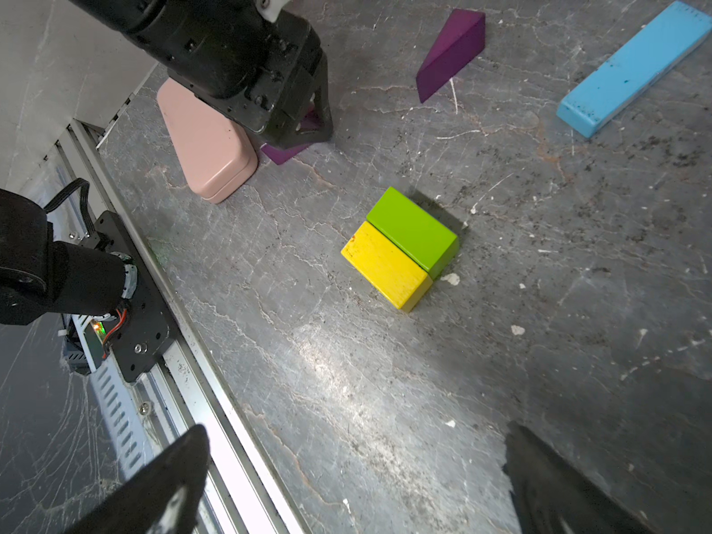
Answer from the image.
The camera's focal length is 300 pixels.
How far apart, point to point, are the green brick at column 408, row 232 and the pink case at column 206, row 139?
0.230 m
How far apart, point to point, are pixel column 50, row 247 and pixel column 209, row 294?
0.134 m
How far apart, point to point, are pixel column 95, row 107 and pixel column 499, row 50?
0.577 m
How far apart, point to point, are pixel column 398, row 126 and pixel column 53, row 128?
0.542 m
Compute the depth of pixel column 398, row 126 in camera coordinates.
0.259 m
Say the depth of pixel column 209, row 294.
0.295 m
How far away does the pink case at column 206, row 139 sit from the point where this was shot?
0.301 m
